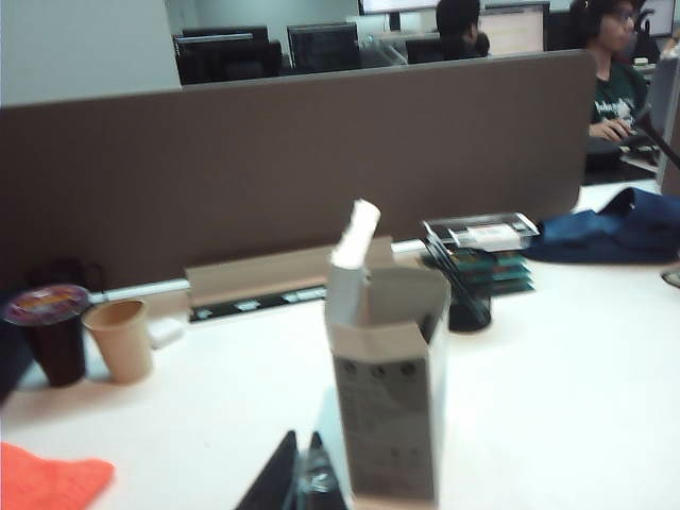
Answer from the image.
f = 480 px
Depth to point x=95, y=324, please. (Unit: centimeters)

It's 61.3 cm away.

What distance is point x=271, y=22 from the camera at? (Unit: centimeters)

About 482.9 cm from the camera.

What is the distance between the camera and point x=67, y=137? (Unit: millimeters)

Roughly 736 mm from the viewpoint.

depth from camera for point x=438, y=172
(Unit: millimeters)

The camera is 900 mm from point x=438, y=172.

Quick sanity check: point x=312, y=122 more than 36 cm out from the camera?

yep

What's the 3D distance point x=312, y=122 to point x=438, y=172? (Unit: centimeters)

It comes to 25.3 cm.

